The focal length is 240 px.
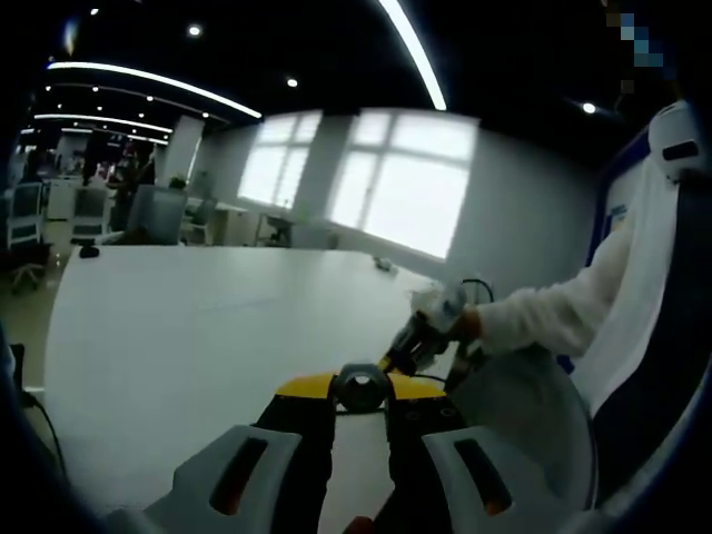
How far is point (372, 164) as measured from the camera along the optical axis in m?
2.807

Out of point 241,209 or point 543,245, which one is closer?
point 543,245

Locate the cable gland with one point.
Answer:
(358, 385)

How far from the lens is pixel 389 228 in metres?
2.756

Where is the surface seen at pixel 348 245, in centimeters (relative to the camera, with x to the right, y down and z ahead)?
(-14.1, -29.9, 302.5)

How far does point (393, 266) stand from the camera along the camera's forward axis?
203.1cm

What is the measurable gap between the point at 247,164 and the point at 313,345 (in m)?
4.546

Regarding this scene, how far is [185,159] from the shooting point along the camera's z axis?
392.6cm

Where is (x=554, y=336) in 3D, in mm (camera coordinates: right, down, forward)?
(314, 110, 272)

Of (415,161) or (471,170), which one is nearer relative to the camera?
(471,170)

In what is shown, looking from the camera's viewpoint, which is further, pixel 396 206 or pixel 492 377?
pixel 396 206

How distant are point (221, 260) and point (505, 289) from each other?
8.129 feet

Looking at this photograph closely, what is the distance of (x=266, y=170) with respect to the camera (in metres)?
3.675

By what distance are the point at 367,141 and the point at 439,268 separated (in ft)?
6.176

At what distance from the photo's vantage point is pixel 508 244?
6.901 ft

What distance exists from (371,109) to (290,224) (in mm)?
1973

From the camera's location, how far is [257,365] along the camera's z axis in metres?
0.409

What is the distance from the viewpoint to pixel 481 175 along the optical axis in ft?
7.191
